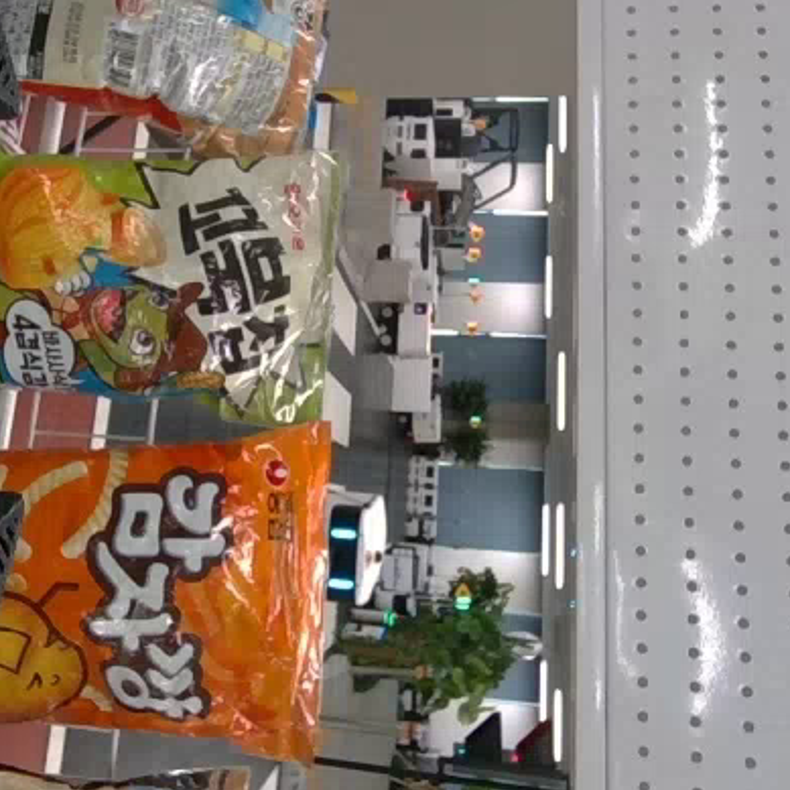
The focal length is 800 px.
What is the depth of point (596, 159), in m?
0.465
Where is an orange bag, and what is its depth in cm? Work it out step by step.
Pixel: (163, 606)
Edges: (107, 449), (107, 726)
Size in pixels = 726 - 449 = 277 px
Physical size ~ 13.8 cm
Distance = focal length * physical size / size in pixels = 800 * 13.8 / 277 = 39.9 cm
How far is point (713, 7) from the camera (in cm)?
48.0
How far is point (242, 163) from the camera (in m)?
0.472
